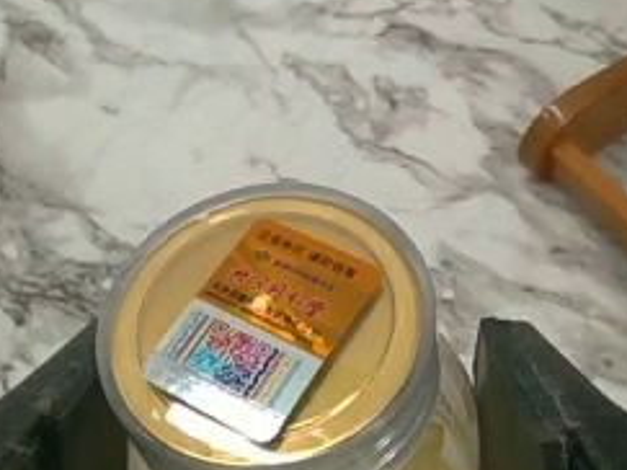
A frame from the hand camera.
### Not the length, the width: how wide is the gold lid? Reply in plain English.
A gripper closing on the gold lid needs an opening of about 38 millimetres.

